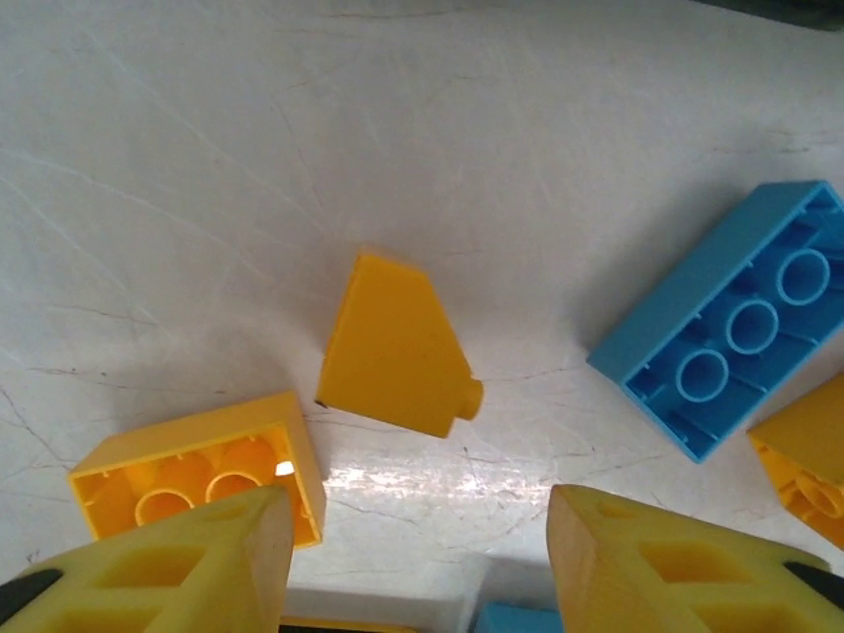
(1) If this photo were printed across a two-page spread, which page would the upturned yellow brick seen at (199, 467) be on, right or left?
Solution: left
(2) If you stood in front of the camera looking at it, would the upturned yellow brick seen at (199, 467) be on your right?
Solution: yes
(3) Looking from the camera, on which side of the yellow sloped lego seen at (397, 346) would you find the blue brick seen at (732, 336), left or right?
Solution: right
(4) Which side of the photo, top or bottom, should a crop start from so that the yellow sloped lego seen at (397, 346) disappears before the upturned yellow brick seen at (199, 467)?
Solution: top
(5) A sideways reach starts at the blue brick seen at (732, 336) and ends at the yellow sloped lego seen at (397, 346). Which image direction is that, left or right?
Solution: left
